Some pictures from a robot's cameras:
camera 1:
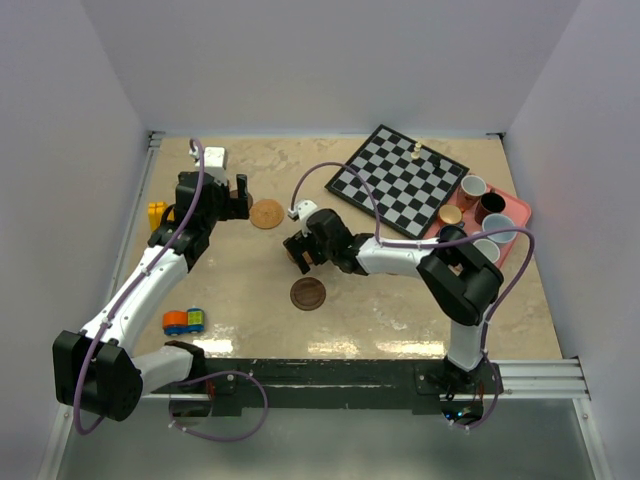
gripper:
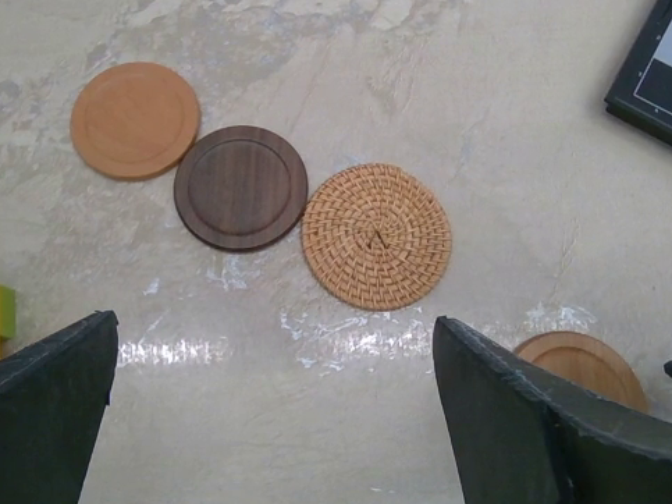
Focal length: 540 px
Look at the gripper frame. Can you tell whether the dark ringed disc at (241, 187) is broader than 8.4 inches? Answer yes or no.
no

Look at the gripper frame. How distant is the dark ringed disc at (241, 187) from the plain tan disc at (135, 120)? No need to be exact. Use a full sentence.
Between the plain tan disc at (135, 120) and the dark ringed disc at (241, 187), the distance is 4 inches.

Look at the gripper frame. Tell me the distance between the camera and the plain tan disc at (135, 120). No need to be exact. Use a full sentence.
The estimated depth of the plain tan disc at (135, 120) from the camera is 15 inches.

